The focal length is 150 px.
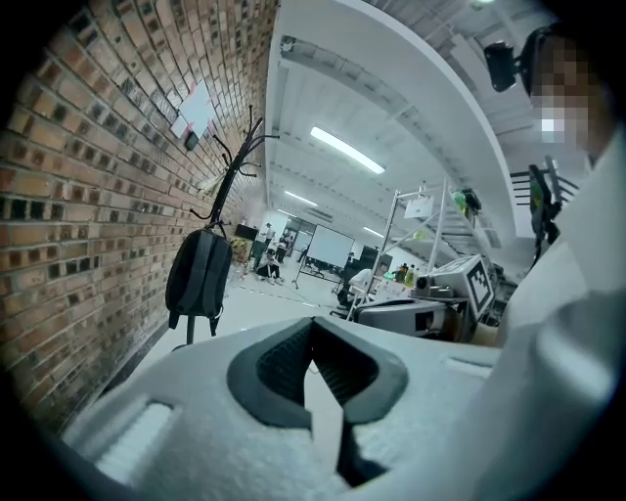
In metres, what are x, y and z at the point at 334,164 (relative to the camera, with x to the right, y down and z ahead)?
(0.436, -1.738, 2.779)

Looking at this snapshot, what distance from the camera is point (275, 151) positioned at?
9.909 ft

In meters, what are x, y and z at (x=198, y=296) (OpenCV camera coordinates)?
(-0.545, 0.223, 0.581)

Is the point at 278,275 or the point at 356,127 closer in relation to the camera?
the point at 356,127

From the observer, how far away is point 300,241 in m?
4.20

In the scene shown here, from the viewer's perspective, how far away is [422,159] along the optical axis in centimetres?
169.9

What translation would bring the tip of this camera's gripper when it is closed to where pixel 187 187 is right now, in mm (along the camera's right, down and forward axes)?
(-839, -464, 651)

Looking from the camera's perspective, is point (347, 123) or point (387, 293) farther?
point (347, 123)

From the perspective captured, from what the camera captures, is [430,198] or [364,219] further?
[364,219]

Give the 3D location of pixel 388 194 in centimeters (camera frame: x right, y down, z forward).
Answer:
(176.9, -128.3, 310.1)

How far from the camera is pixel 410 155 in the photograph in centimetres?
175.3

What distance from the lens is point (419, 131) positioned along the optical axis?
1.29 meters

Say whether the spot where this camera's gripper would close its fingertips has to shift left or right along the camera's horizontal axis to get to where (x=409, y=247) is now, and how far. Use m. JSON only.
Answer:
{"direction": "right", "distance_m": 1.072}

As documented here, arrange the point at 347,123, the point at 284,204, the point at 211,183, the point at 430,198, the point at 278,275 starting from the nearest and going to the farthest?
the point at 211,183 → the point at 430,198 → the point at 347,123 → the point at 278,275 → the point at 284,204

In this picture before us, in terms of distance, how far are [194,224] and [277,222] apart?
3.08 metres

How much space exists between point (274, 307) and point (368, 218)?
3735 mm

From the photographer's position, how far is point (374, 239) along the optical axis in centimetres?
453.1

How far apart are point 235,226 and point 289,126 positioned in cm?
200.8

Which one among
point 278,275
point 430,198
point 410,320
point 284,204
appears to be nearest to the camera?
point 410,320

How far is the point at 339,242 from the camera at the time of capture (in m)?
3.84

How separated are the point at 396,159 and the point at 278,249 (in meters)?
3.35

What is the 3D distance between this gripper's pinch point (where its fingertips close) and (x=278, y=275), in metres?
3.52

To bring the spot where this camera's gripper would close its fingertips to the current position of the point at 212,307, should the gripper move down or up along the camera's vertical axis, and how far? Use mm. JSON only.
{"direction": "down", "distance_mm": 251}

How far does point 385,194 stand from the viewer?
3167mm

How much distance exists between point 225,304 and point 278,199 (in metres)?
3.12

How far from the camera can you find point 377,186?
117.92 inches

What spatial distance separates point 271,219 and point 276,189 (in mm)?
876
